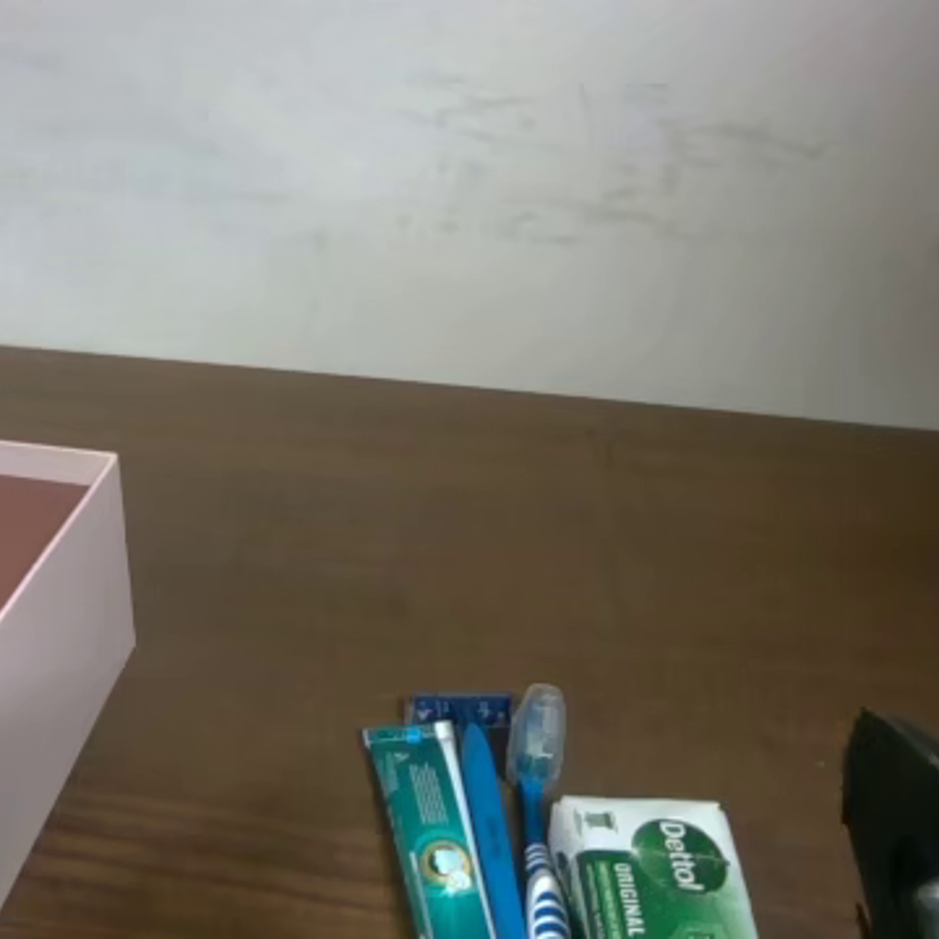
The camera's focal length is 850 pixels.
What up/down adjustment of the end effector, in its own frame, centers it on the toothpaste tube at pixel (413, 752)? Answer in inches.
5.9 down

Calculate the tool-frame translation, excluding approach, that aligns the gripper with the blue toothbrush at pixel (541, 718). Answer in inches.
2.4 to the right and 5.5 down

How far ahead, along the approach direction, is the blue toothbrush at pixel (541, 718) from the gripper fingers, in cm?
16.9

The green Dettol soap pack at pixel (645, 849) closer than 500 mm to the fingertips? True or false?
True.

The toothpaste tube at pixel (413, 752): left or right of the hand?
right

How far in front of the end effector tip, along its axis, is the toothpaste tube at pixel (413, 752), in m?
0.163

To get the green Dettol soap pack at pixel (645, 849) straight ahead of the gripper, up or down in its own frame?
down

